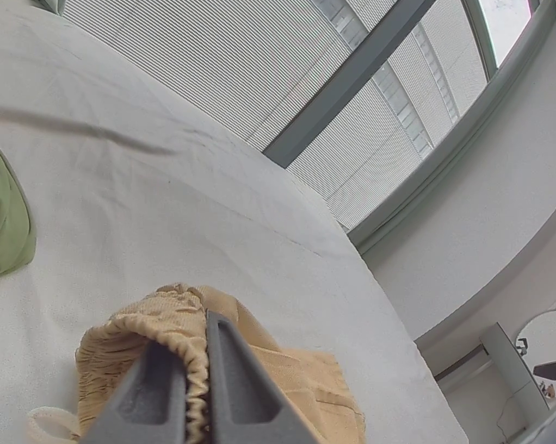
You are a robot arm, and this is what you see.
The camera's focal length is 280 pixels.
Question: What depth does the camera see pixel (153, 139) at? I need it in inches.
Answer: Roughly 21.3 in from the viewpoint.

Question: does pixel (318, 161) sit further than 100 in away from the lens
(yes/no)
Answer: No.

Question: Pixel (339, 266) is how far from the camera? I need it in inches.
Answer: 39.2 in from the camera.

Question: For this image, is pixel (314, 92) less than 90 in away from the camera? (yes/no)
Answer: Yes.

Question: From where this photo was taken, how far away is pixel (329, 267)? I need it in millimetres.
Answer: Close to 891 mm.

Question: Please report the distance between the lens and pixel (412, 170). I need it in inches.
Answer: I'd say 83.3 in.

